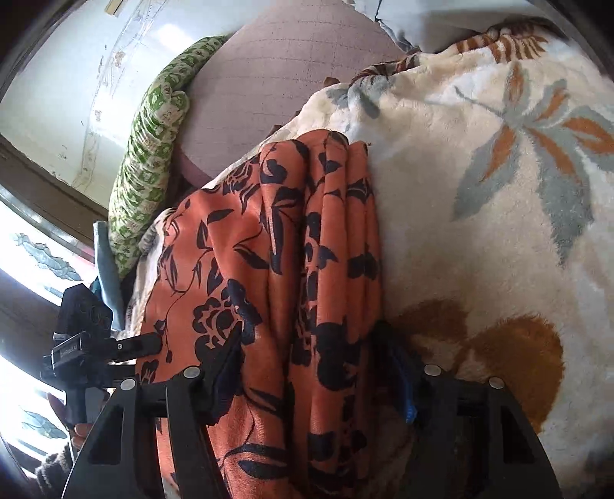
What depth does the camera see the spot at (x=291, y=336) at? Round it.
4 inches.
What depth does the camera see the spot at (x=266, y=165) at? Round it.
5 inches.
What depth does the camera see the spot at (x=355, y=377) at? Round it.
3 inches.
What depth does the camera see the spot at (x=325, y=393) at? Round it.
3 inches.
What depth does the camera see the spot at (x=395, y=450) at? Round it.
3 inches.
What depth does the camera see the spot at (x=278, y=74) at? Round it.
11 inches.
